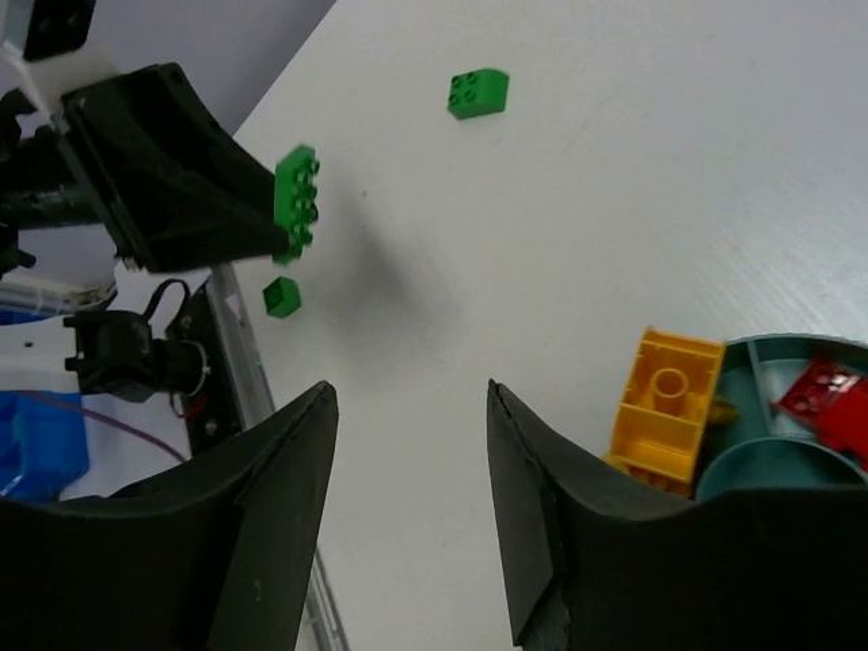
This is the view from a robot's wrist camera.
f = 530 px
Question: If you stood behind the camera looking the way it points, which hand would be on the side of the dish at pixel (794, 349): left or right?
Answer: Right.

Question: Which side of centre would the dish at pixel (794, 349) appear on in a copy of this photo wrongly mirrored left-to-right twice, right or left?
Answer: Right.

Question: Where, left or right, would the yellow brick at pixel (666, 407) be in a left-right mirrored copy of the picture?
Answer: Left.

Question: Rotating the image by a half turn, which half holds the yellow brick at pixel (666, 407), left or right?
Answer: Left.

